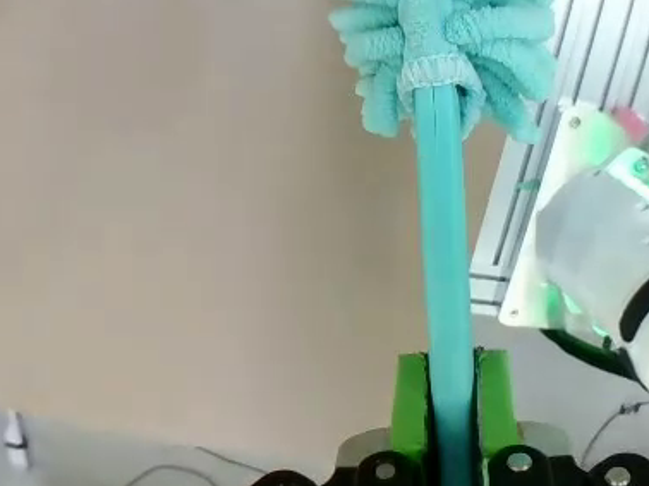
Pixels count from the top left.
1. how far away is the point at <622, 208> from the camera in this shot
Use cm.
49.5cm
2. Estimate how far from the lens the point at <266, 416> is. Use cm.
51.3cm
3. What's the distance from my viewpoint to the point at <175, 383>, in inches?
19.5in
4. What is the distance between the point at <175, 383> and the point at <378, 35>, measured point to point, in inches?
16.5in
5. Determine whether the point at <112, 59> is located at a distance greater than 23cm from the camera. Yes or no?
yes
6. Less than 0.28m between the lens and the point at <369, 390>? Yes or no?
no
